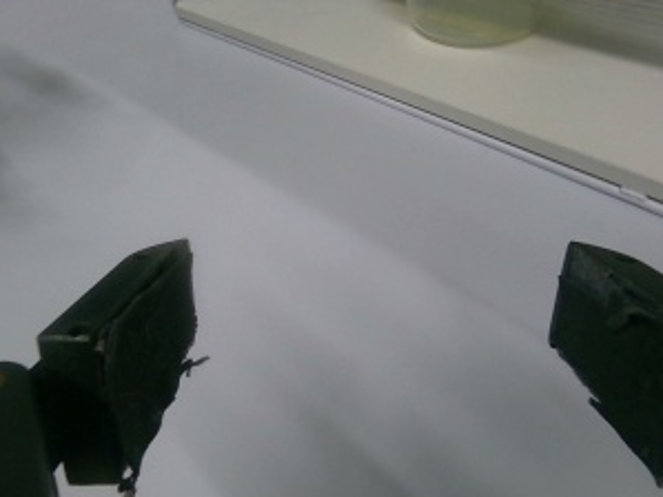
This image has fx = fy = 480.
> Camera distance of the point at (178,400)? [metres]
About 0.177 m.
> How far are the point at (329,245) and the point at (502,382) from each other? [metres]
About 0.090 m.
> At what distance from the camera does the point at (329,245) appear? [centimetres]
About 21.4 cm.
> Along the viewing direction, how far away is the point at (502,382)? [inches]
About 6.5 in.
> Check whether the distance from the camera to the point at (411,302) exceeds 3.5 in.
Yes.
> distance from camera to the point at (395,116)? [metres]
About 0.265 m.
